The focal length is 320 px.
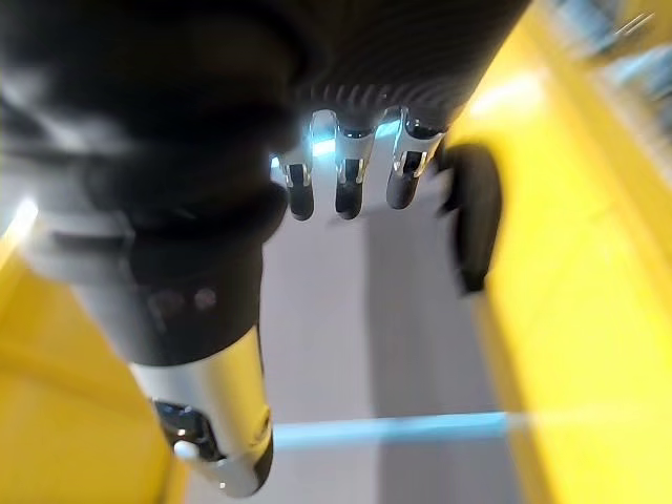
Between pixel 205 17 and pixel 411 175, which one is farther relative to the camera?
pixel 411 175

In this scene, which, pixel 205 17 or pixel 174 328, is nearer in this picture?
pixel 205 17

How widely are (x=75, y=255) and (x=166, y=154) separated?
0.023 metres

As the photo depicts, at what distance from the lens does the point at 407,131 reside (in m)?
0.135

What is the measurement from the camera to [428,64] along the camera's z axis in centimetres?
6.4

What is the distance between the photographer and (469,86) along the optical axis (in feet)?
0.253

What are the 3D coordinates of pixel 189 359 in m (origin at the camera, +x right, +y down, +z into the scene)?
(-0.029, 0.020, 0.067)

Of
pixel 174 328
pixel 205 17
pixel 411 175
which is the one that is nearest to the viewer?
pixel 205 17

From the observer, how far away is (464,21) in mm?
56

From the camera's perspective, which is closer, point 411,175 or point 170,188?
point 170,188

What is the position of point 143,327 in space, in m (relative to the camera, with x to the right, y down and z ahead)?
(-0.035, 0.012, 0.060)

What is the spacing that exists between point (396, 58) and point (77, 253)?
0.067 metres

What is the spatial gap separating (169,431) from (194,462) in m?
0.015

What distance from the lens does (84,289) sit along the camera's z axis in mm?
54

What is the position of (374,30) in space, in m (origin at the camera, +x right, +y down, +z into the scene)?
(0.008, -0.039, 0.052)

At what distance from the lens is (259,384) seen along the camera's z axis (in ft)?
0.282

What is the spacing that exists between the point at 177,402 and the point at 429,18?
9.3 centimetres

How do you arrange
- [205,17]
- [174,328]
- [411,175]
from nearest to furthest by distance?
[205,17], [174,328], [411,175]

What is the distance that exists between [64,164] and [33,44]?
1.6 centimetres

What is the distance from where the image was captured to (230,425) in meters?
0.081

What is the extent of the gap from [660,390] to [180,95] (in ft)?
1.110

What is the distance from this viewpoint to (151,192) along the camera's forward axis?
0.165 feet

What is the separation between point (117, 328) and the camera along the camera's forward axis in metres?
0.060
